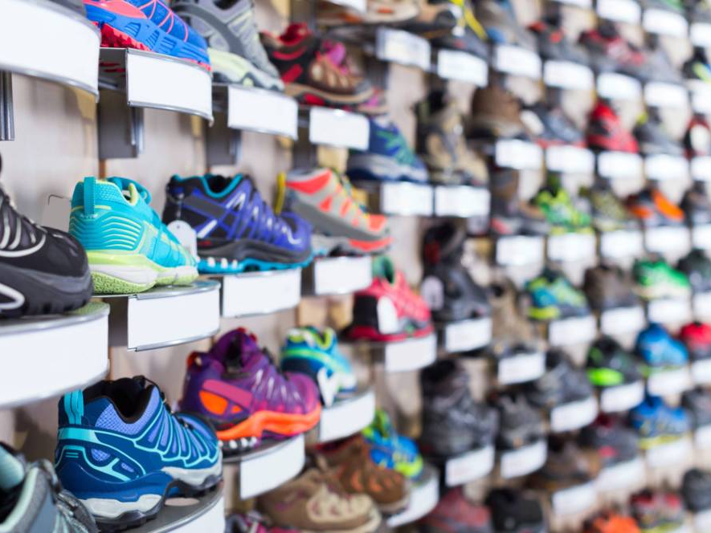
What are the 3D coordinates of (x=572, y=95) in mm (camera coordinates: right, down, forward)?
(1050, -830, 4054)

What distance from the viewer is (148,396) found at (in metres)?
1.46

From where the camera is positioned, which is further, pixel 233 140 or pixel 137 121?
pixel 233 140

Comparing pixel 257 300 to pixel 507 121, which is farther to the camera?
pixel 507 121

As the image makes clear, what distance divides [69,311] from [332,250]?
127 cm

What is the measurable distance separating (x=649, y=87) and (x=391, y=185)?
2.12 metres

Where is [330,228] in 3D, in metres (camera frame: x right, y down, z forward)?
(-0.07, -0.10, 2.30)

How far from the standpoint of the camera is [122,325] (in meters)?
1.36

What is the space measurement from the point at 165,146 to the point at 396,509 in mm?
1242

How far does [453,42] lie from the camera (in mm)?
2918

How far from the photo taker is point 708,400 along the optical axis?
4.34 m

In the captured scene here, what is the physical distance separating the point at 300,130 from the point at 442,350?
4.04ft

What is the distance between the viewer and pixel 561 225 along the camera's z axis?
11.9ft

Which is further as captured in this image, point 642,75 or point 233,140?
point 642,75

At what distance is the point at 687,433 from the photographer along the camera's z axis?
14.5 ft

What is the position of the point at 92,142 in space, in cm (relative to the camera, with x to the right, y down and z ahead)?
(-58, -28, 186)

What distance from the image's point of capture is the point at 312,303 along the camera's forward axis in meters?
2.72

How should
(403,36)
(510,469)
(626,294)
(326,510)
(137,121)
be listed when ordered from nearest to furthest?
(137,121) < (326,510) < (403,36) < (510,469) < (626,294)

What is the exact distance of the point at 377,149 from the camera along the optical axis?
8.49ft

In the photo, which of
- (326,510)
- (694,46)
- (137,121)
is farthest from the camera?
(694,46)

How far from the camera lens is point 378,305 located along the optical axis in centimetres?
253

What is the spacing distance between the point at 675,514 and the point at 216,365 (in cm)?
302

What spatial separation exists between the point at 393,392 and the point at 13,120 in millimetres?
2049
